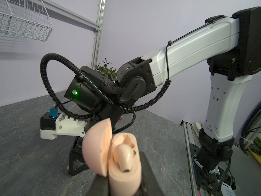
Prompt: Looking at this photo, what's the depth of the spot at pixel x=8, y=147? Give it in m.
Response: 0.274m.

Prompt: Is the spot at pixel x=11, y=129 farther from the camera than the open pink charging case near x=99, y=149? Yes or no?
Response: Yes.

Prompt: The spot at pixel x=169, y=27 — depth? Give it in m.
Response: 0.642m.

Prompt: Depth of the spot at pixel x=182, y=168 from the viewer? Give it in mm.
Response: 399mm.

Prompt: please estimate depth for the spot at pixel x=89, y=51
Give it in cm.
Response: 78.0cm.

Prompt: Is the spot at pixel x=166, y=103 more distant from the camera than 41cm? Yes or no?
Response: Yes.

